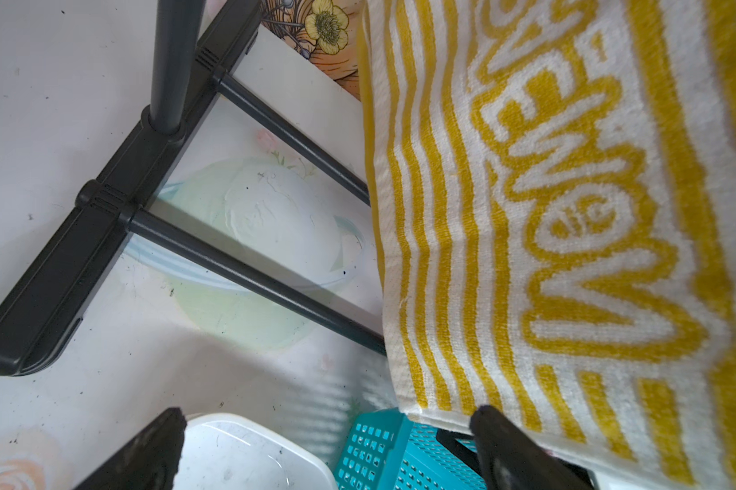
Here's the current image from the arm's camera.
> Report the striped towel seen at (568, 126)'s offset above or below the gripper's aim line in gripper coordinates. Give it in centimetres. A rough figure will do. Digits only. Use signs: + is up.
8
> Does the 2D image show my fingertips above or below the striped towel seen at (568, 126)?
below
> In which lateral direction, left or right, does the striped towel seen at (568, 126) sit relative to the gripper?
right
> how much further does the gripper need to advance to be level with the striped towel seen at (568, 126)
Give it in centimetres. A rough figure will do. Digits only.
9
